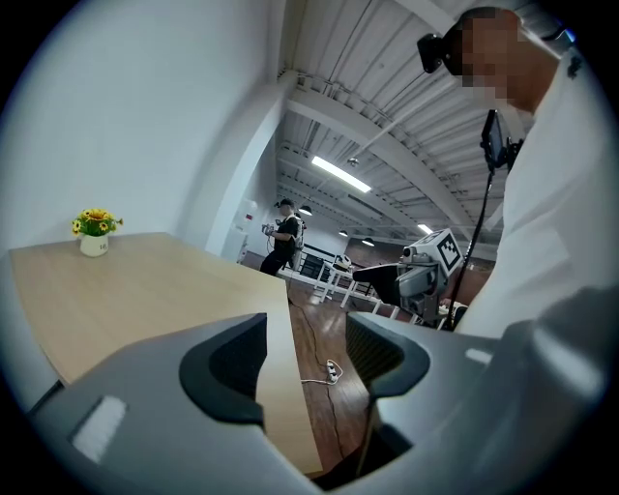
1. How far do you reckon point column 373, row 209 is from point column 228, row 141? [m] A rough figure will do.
4.4
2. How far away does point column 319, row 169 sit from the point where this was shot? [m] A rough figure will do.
3.6
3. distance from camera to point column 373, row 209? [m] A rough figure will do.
4.5
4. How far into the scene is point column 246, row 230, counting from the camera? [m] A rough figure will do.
2.2
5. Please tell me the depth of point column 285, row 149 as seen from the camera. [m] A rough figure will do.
3.2
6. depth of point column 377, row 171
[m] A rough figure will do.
2.7
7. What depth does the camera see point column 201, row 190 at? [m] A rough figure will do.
1.2
